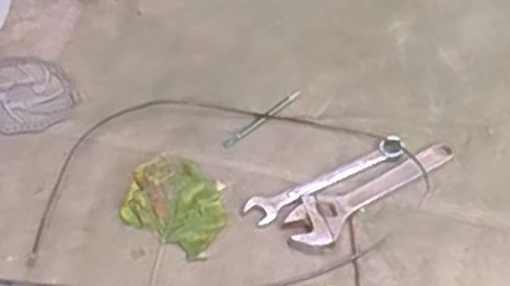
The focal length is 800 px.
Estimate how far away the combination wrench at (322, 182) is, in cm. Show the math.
Edge pixels: (243, 214), (402, 143)
True size across the view ≈ 22.8 cm
Apparent size = √((402 - 243)² + (214 - 143)²) = 174 px
Distance from the camera = focal length × true size / apparent size = 800 × 22.8 / 174 = 104.8 cm
